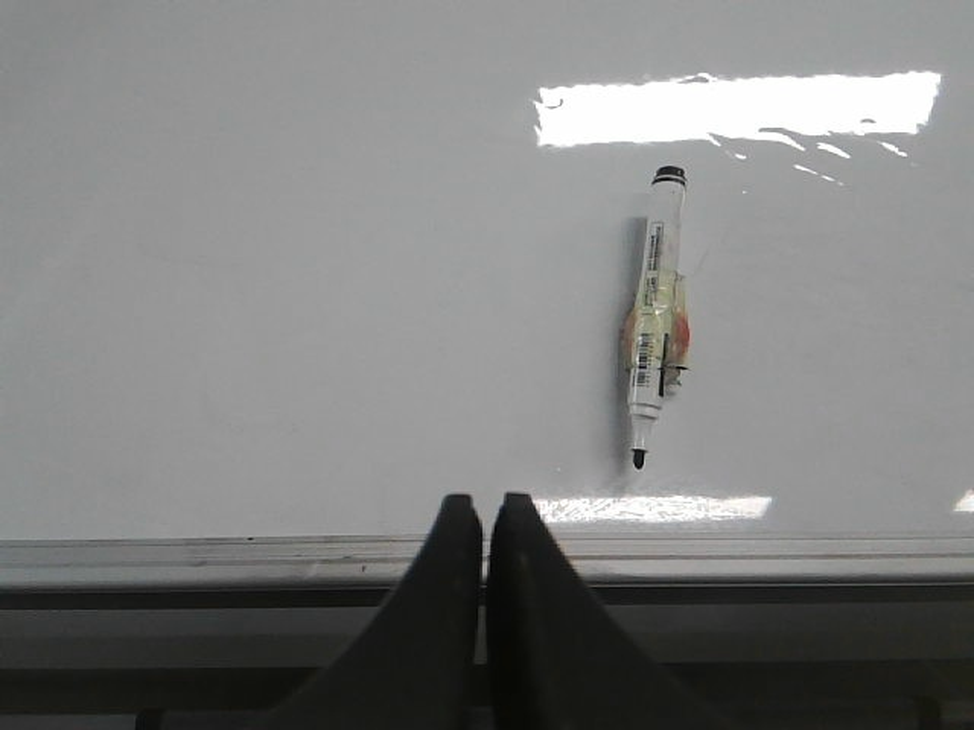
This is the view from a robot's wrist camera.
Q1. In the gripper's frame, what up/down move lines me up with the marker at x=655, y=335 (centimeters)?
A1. 4.1 centimeters down

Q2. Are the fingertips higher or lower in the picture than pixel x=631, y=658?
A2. higher

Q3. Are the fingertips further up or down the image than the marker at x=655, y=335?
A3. down

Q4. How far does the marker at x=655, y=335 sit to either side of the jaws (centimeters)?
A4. 7.5 centimeters right

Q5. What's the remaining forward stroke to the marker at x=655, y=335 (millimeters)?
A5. 203 millimeters

